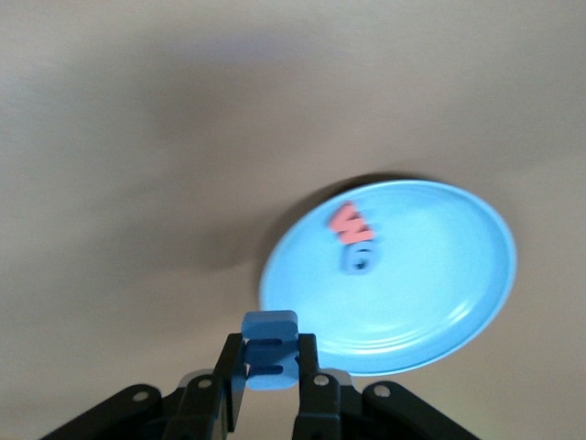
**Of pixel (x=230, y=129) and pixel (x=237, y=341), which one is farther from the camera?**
Pixel (x=230, y=129).

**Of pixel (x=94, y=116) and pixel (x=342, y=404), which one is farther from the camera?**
Pixel (x=94, y=116).

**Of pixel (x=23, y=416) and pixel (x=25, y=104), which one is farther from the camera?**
Pixel (x=23, y=416).

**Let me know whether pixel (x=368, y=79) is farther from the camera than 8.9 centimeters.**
Yes.

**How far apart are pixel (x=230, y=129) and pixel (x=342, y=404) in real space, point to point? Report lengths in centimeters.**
About 17.8 centimeters.

